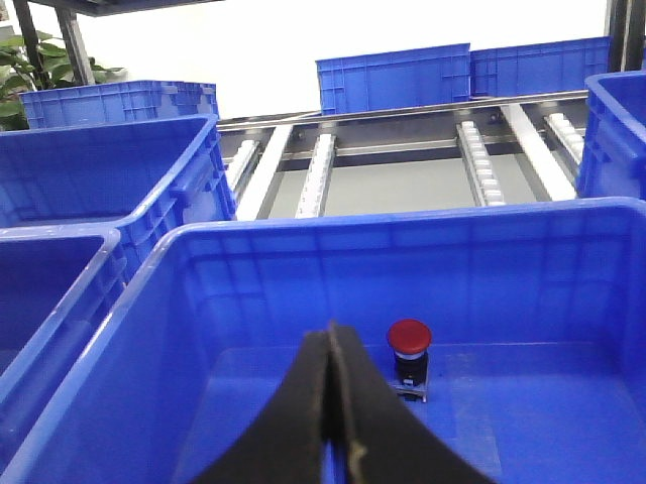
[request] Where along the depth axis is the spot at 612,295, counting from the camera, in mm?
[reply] 459
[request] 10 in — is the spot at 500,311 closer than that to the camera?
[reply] no
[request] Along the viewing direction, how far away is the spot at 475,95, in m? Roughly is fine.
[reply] 1.74
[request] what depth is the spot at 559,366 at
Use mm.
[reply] 479
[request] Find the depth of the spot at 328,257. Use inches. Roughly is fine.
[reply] 19
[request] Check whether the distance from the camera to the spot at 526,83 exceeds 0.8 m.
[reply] yes
